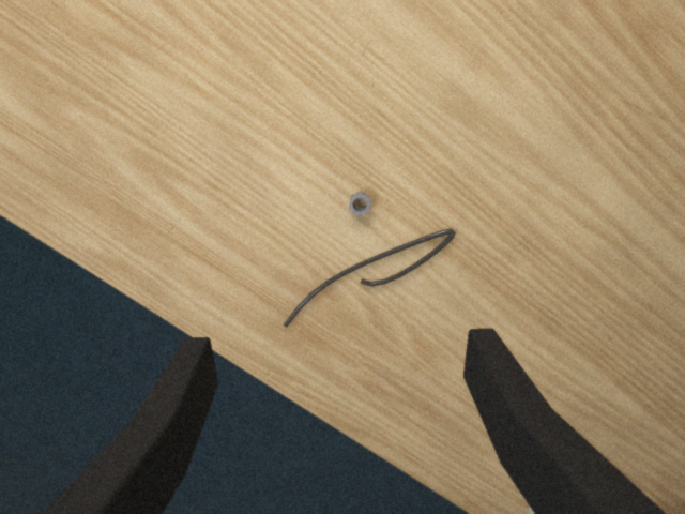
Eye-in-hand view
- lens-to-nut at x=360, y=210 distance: 39.3cm
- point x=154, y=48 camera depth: 36.0cm
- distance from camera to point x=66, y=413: 165.3cm
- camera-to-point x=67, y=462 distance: 176.7cm
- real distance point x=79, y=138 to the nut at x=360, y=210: 27.3cm
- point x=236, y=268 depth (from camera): 43.7cm
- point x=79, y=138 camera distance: 39.8cm
